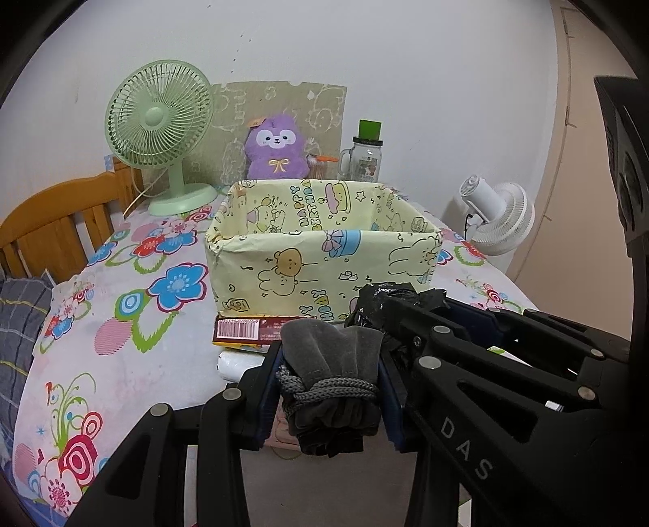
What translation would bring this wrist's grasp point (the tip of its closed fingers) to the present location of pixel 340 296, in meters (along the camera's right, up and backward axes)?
(0.012, 0.024, -0.081)

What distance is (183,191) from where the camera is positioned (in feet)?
1.53

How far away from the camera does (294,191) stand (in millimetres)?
291

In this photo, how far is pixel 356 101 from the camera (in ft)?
1.79

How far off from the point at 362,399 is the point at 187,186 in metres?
0.62

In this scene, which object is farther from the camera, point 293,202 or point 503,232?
point 503,232

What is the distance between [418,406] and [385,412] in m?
0.02

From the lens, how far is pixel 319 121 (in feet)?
1.84

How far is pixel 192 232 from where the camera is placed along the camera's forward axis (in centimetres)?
37.4

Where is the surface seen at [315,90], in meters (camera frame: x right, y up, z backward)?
(-0.030, 0.499, -0.502)

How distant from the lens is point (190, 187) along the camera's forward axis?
0.51 metres

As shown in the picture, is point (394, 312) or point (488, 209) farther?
point (488, 209)

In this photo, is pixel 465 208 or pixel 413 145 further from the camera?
pixel 465 208

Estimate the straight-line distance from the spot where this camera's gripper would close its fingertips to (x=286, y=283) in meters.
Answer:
0.08

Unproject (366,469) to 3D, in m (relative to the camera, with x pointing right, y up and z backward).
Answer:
(0.027, -0.126, -0.133)

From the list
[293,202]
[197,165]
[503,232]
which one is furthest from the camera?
[503,232]

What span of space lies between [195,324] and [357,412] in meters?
0.20

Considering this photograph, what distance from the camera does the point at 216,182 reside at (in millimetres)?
586

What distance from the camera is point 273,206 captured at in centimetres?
29.7

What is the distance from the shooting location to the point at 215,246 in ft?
0.51

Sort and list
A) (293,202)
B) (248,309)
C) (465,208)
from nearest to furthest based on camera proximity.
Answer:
(248,309), (293,202), (465,208)

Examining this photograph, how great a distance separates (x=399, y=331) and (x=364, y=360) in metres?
0.03

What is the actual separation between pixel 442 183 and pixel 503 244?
0.30 m

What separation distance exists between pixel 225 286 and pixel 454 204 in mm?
918

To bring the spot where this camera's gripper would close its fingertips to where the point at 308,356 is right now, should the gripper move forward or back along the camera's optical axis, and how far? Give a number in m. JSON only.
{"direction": "back", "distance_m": 0.033}

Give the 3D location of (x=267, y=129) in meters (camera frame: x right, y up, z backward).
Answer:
(-0.138, 0.356, -0.487)

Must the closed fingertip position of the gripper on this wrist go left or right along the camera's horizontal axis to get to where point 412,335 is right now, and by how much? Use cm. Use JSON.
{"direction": "right", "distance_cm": 4.0}
